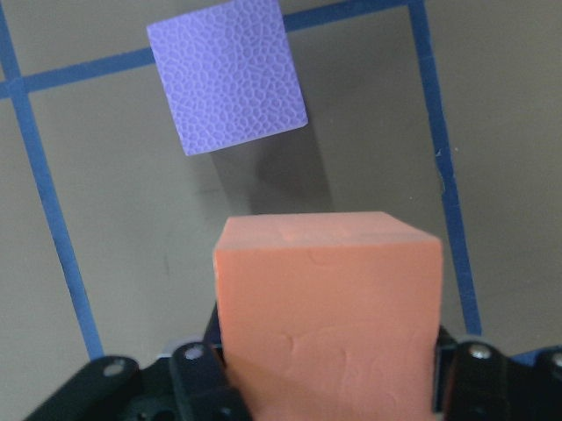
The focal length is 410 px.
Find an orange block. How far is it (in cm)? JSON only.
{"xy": [328, 297], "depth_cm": 11.3}
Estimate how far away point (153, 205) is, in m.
0.25
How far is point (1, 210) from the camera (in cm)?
24.8
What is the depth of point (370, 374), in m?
0.12
